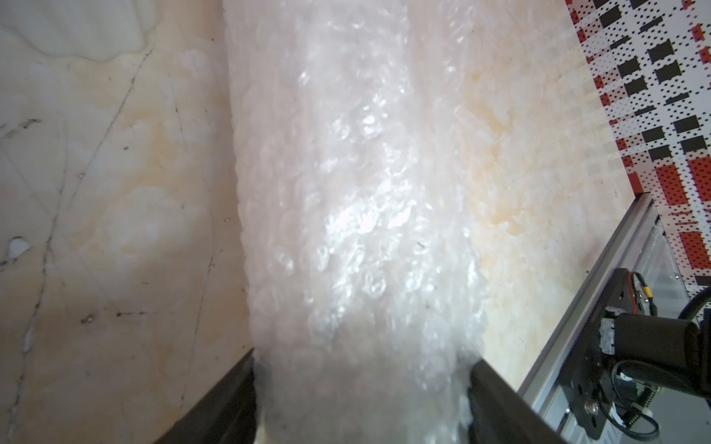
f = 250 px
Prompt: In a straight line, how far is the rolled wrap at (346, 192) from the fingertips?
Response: Approximately 6.4 centimeters

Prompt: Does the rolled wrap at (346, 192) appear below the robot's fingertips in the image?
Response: No

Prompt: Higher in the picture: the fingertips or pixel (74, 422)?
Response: The fingertips

